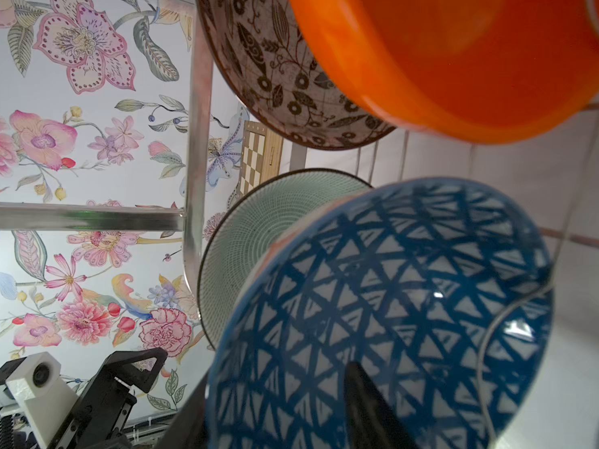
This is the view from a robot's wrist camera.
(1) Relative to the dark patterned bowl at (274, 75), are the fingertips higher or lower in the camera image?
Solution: lower
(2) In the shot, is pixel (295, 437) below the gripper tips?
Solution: yes
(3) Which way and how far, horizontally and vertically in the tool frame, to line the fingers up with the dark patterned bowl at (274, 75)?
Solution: 0.6 cm to the left, 9.1 cm up
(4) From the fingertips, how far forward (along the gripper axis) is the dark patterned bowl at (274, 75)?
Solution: 10.5 cm
